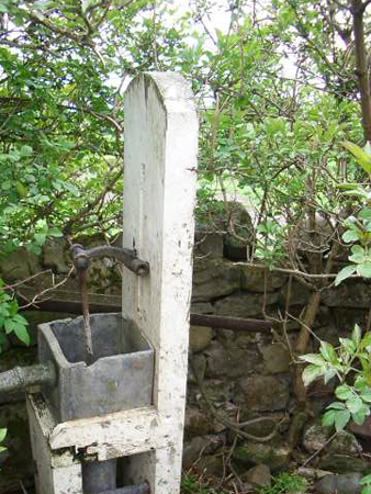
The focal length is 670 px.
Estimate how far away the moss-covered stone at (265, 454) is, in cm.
268.0
